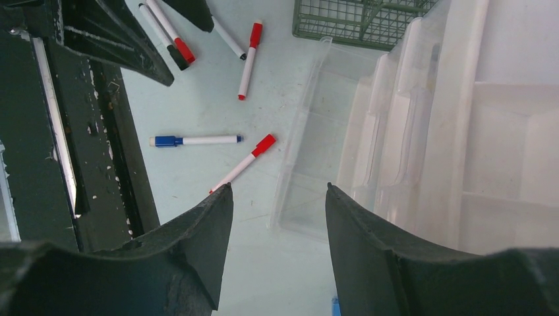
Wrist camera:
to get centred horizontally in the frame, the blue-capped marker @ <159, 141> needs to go right.
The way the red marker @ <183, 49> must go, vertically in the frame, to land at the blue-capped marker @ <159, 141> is down.
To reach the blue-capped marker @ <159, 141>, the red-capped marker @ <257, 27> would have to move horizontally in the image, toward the left.
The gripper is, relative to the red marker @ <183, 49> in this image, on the right.
